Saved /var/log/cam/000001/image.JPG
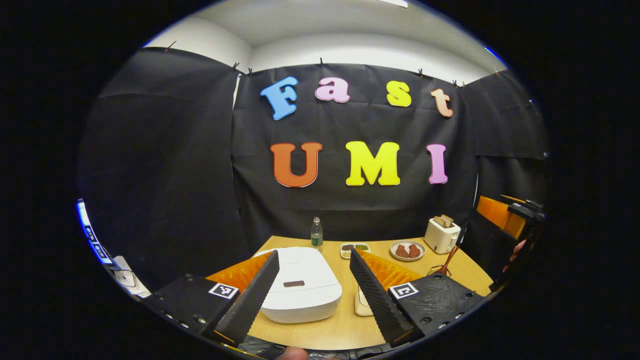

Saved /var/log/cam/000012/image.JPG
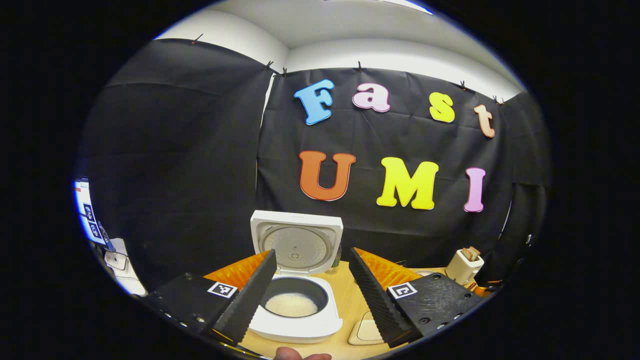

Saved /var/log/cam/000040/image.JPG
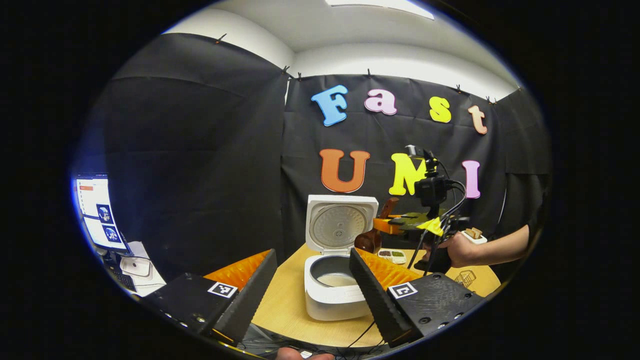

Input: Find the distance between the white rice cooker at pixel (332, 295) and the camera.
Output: roughly 10.2 in
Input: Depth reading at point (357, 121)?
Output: roughly 35.9 in
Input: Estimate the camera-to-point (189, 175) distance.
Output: roughly 20.7 in
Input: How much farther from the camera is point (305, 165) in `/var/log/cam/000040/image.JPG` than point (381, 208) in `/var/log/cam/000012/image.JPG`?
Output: 9.3 in
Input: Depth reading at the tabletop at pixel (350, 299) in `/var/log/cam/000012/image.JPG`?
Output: roughly 16.0 in
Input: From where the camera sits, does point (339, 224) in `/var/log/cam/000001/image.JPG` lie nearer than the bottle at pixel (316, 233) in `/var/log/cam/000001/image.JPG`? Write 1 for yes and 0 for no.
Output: 0
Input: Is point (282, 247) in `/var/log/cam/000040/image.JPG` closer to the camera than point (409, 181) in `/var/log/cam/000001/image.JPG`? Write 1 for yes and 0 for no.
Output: 0
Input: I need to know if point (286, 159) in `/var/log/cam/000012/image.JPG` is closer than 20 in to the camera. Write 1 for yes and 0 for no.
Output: 0
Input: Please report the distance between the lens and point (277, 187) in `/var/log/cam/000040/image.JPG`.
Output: roughly 39.8 in
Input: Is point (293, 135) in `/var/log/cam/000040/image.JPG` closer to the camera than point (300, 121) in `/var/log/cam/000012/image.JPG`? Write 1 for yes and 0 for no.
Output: 0
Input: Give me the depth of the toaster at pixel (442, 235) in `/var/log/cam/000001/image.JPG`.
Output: roughly 20.6 in
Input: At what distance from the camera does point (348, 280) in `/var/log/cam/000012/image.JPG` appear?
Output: roughly 20.8 in
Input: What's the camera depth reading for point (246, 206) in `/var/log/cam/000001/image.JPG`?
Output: roughly 36.9 in
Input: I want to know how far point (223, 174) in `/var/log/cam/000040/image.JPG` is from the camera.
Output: roughly 26.8 in
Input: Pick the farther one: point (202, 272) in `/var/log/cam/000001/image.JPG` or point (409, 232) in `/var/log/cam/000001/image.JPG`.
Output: point (409, 232) in `/var/log/cam/000001/image.JPG`
